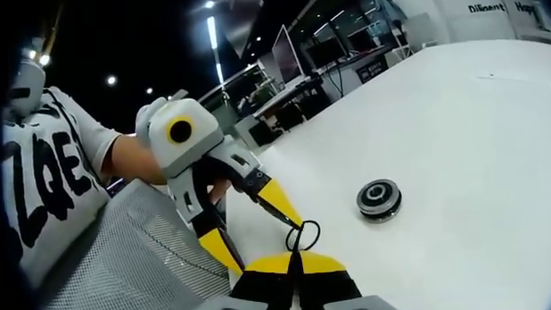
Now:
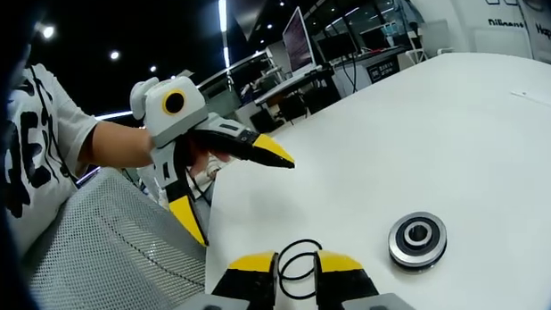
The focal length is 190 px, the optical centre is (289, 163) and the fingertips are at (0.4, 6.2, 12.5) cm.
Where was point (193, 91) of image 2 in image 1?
[200, 116]
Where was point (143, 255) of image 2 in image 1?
[174, 251]
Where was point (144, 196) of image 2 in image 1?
[170, 203]
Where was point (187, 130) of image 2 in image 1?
[201, 157]
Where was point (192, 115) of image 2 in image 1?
[202, 142]
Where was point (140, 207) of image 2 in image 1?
[168, 212]
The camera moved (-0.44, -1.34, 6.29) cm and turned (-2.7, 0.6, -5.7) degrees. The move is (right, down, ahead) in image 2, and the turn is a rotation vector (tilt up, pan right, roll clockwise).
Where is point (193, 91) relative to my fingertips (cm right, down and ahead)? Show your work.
Same point in image 1: (200, 116)
Lens distortion: too large to triangulate
Estimated depth ≈ 18.1 cm
Right of the camera ≈ -10.8 cm
Down from the camera ≈ -8.0 cm
Offset = (right, down, depth) - fingertips = (-10.8, -8.0, 18.1) - (0.4, 6.2, 12.5) = (-11.2, -14.2, 5.6) cm
Would the fingertips close on that exact spot? no
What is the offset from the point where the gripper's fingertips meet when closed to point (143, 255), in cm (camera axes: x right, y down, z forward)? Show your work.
Same point in image 1: (174, 251)
Lens distortion: too large to triangulate
Estimated depth ≈ 14.6 cm
Right of the camera ≈ -16.4 cm
Down from the camera ≈ 10.4 cm
Offset = (right, down, depth) - fingertips = (-16.4, 10.4, 14.6) - (0.4, 6.2, 12.5) = (-16.8, 4.2, 2.1) cm
Would the fingertips close on that exact spot? no
